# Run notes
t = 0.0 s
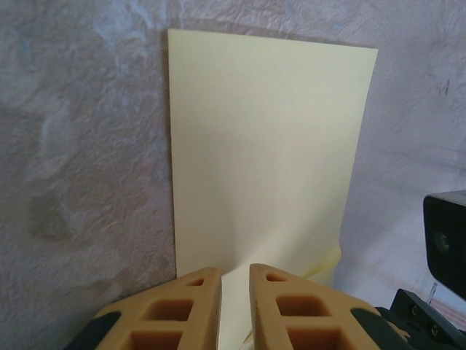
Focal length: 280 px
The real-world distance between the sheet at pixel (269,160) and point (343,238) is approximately 92 mm.
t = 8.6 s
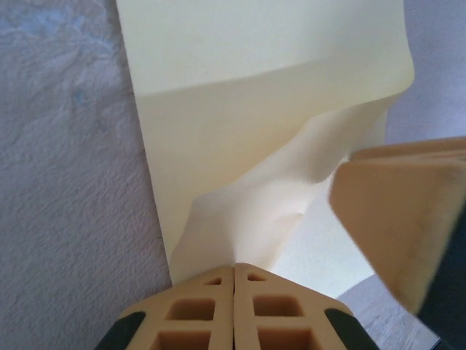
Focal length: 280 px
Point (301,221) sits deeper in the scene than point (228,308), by 40 mm.
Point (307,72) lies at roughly 84 mm from the camera.
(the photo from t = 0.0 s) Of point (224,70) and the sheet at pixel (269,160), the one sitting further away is the sheet at pixel (269,160).
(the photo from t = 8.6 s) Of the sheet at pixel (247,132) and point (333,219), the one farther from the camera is point (333,219).
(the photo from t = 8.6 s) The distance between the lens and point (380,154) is 101 mm.
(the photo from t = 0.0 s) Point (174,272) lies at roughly 80 mm from the camera.
